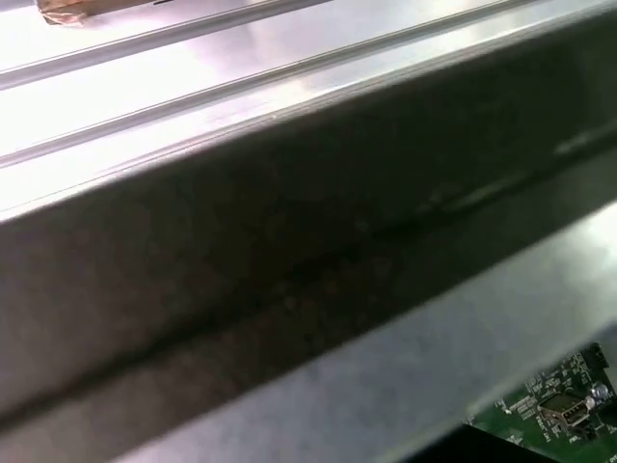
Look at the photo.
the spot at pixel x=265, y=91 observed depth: 0.202 m
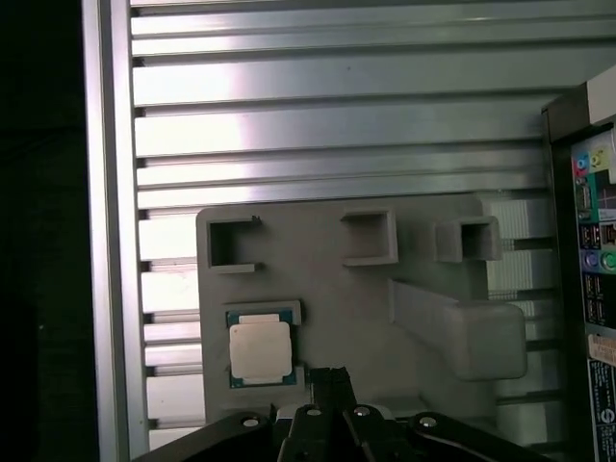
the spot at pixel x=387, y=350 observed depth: 0.286 m
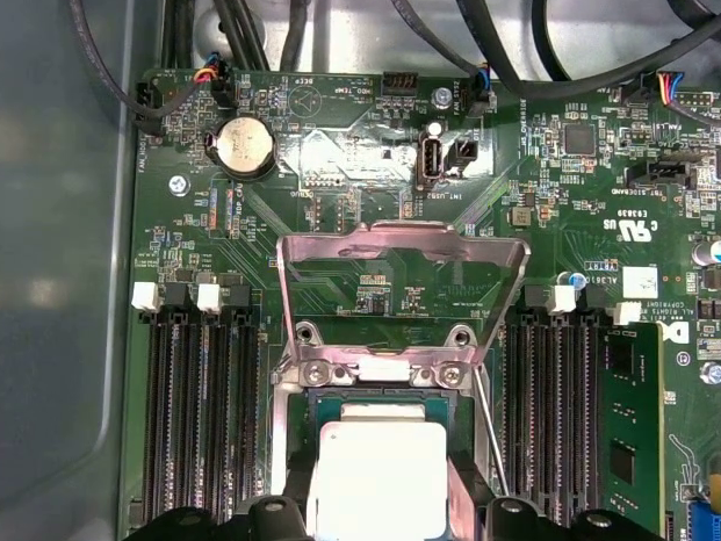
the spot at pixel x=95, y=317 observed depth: 0.146 m
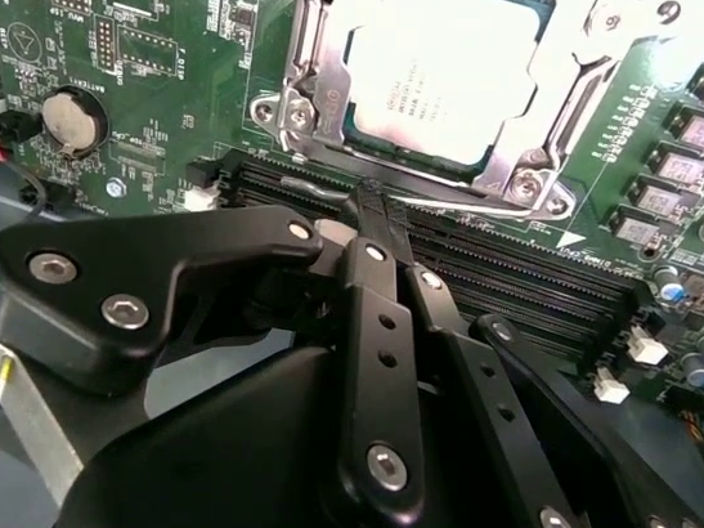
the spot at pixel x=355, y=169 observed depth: 0.159 m
